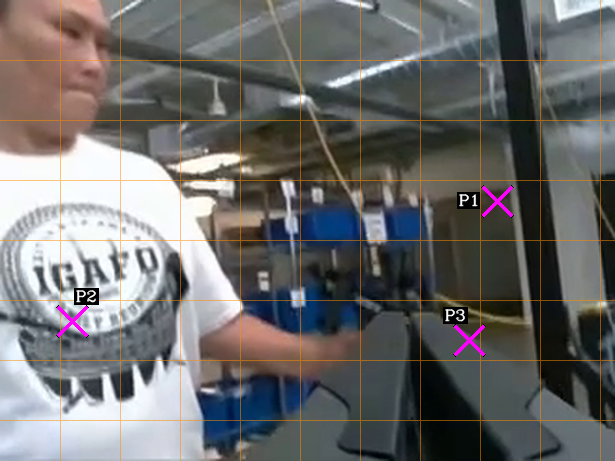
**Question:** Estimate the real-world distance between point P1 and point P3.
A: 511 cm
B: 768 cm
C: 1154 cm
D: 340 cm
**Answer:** A

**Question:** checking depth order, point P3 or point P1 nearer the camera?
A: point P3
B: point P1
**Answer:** A

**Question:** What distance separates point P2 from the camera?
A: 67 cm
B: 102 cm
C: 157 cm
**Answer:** A

